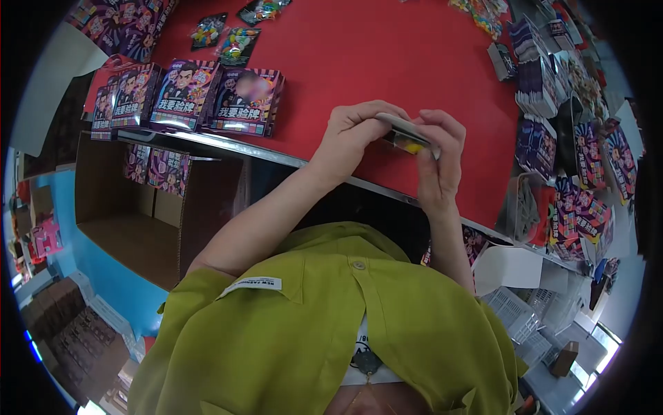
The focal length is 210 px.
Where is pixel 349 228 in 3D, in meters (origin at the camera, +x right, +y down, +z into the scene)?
(0.034, 0.032, 0.333)

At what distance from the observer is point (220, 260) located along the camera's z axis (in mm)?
240

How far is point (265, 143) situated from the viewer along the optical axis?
30.2 cm

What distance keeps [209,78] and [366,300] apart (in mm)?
309

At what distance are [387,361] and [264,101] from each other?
0.321m

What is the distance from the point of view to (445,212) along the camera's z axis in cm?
22.9

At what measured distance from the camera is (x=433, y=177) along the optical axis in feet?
0.655

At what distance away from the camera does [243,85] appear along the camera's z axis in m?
0.240

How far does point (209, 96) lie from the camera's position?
0.218 meters

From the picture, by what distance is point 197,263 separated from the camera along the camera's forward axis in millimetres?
243

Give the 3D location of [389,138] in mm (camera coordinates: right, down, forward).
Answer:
(68, -75, 216)

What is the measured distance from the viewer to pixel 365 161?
362 millimetres

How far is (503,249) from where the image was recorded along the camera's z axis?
0.682m

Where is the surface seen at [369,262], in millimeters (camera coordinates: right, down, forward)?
(46, 59, 221)

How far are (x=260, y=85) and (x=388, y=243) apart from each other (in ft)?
1.019
